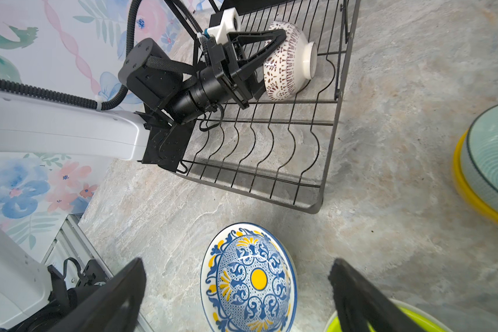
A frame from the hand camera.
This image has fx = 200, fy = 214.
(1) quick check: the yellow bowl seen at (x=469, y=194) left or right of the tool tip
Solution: right
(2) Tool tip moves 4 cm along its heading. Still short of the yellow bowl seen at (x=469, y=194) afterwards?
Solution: yes
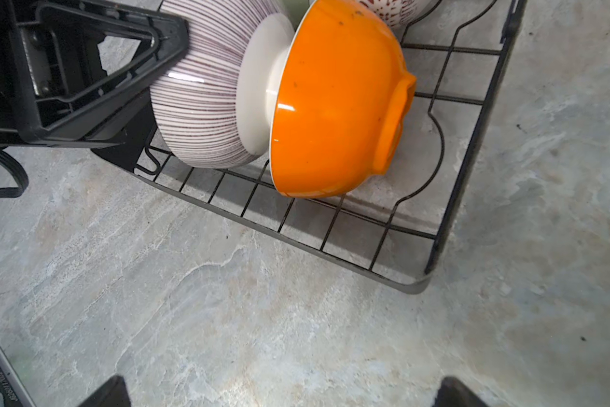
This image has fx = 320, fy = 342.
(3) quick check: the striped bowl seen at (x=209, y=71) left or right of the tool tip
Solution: left
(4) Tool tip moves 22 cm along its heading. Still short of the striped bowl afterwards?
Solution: no
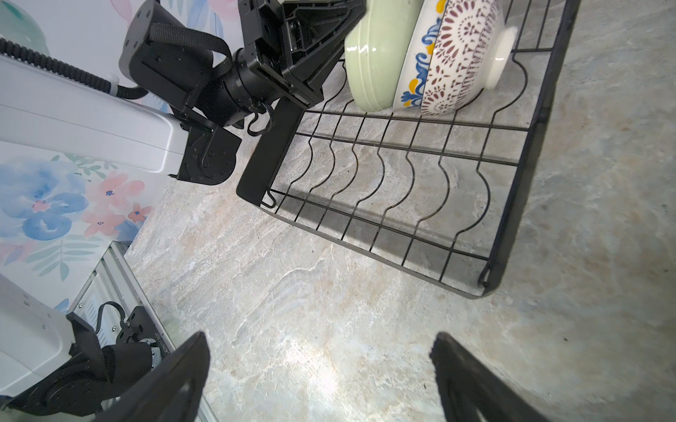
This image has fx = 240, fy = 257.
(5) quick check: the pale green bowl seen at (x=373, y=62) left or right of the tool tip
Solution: right
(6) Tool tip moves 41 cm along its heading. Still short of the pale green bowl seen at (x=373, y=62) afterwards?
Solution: no
